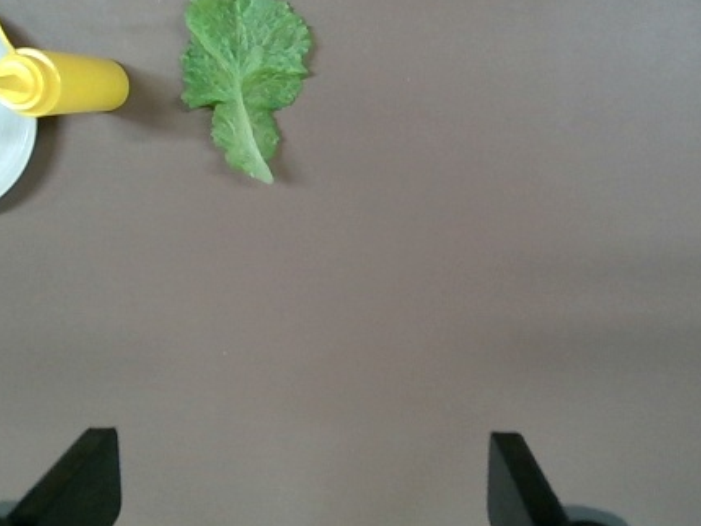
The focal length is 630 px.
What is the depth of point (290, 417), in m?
0.63
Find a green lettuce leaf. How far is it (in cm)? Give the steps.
Pixel: (243, 69)
Edge pixels: (183, 76), (298, 90)
Span in the image = √((298 - 183)² + (90 - 76)²) = 116 px
Real span ≈ 10.4 cm
Depth = focal length · real span / span in the image = 630 · 10.4 / 116 = 56.5 cm
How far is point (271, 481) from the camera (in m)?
0.64
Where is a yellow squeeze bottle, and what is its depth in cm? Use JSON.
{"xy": [41, 83], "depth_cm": 43.3}
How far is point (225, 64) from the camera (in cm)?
55.2
